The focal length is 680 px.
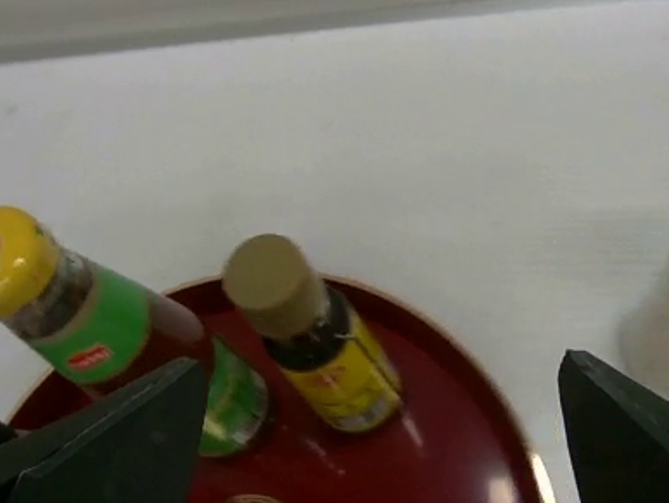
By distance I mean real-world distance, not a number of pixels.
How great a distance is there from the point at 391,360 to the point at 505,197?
118 mm

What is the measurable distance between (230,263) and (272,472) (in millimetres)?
161

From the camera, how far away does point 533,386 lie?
0.34 meters

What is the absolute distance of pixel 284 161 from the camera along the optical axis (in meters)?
0.44

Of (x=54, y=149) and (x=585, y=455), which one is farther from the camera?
(x=54, y=149)

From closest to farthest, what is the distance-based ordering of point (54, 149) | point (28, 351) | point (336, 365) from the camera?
point (336, 365) → point (28, 351) → point (54, 149)

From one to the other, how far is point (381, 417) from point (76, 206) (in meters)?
0.26

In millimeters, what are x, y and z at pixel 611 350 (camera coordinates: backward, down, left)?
(-336, 51, -142)

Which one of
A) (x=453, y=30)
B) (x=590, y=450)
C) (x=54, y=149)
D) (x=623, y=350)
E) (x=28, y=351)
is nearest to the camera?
(x=590, y=450)

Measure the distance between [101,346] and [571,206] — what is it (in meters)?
0.26

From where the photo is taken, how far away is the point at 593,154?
0.39 m

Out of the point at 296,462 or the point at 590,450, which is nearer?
the point at 590,450

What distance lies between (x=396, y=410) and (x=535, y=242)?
0.399ft

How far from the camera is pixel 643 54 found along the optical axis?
1.359 feet

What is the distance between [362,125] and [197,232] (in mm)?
124

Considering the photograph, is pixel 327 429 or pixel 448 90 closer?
pixel 327 429

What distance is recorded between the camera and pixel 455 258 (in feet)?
1.25

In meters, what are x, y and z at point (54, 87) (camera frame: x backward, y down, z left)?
(-0.527, -0.120, 0.205)

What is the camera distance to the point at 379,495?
1.081 feet

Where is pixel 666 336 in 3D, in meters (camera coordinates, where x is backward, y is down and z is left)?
(-0.273, 0.036, -0.140)

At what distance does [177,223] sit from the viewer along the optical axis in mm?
440

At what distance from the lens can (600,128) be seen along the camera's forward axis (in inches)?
15.63

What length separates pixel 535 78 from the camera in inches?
16.74
